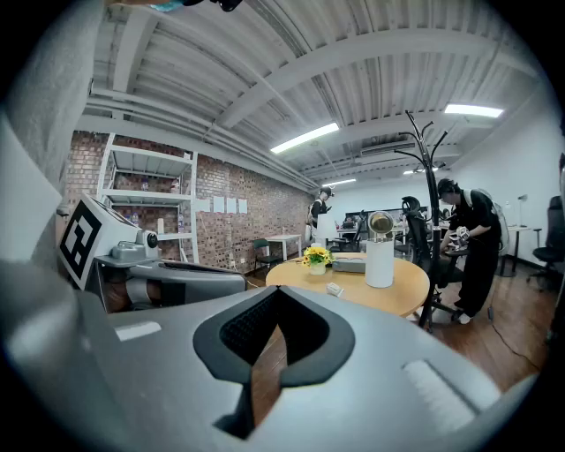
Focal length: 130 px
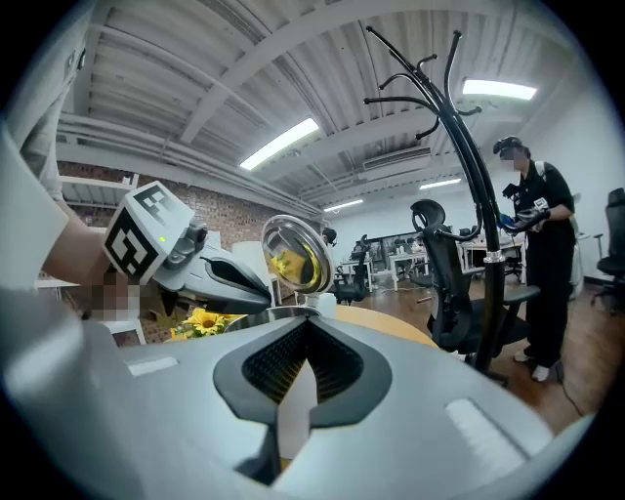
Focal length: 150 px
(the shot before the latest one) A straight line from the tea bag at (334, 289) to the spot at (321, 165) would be 4.19 m long.
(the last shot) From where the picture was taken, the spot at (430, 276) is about 1.93 m away.
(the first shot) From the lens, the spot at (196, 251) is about 1.32 m away.
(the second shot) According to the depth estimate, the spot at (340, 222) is 4.86 m from the camera.
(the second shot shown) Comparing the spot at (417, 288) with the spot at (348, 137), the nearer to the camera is the spot at (348, 137).
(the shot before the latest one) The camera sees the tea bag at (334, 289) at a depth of 0.53 m.
